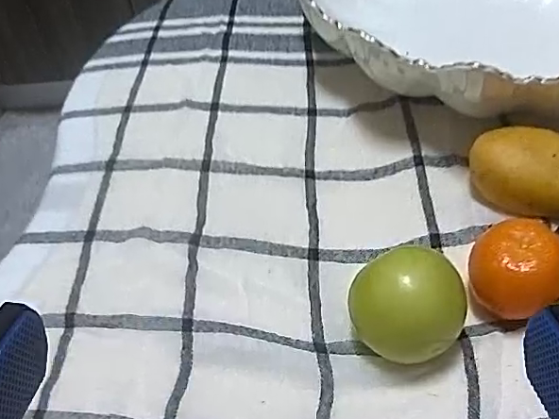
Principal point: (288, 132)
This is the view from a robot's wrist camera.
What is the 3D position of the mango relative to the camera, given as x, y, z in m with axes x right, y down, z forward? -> (0.118, 0.014, 0.263)
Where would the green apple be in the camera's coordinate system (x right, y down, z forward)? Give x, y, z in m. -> (0.047, 0.056, 0.210)
